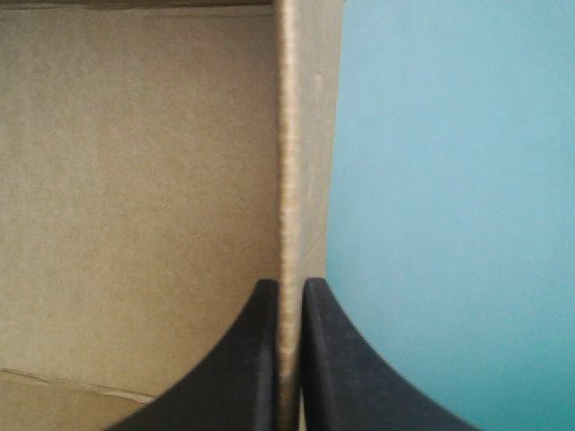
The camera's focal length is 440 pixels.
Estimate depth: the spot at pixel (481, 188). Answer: ~0.324m
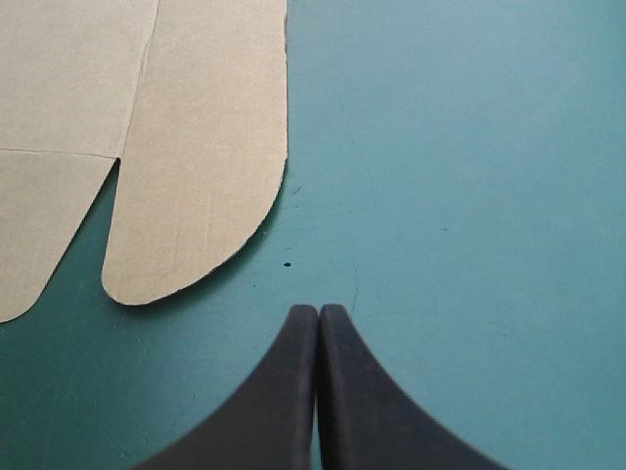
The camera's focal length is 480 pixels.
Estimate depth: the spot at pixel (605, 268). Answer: ~0.268m
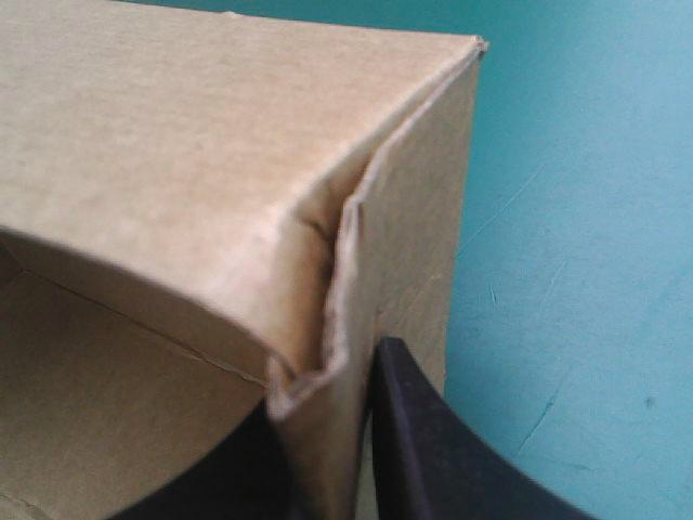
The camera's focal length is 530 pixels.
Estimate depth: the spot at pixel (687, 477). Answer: ~0.194m
